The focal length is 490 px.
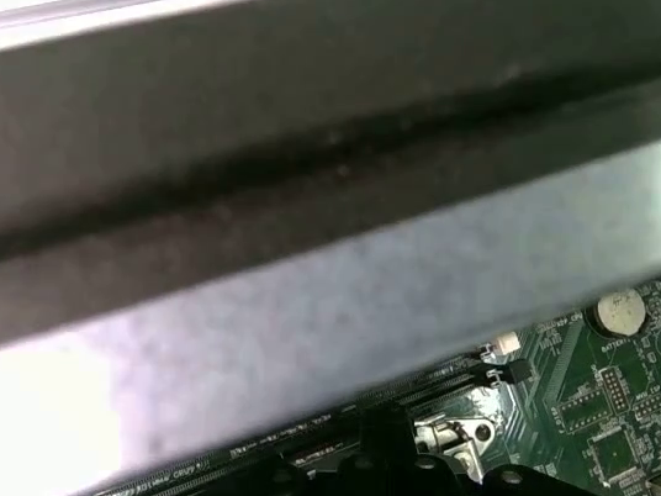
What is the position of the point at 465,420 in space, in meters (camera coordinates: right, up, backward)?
(0.047, -0.060, -0.168)

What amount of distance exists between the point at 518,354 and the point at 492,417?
2.4cm

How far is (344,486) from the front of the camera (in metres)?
0.09

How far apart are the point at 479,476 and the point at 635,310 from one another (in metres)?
0.09

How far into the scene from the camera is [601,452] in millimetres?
174

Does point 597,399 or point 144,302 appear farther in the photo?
point 597,399

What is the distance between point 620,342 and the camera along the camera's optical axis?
18.2cm

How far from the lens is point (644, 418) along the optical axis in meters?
0.18

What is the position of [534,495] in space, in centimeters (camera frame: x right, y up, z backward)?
(3.9, -4.7, -9.1)

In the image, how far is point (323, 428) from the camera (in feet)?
0.54

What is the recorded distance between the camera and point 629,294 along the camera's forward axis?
17.8cm

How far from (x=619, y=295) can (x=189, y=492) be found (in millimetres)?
165

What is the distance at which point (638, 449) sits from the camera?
0.18 meters

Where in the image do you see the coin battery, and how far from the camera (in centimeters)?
(617, 307), 17.7 centimeters

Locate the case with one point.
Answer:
[331, 184]

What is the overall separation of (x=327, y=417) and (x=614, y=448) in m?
0.11

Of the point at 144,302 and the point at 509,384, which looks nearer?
the point at 144,302

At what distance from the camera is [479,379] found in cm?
17.0

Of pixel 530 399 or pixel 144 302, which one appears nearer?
pixel 144 302
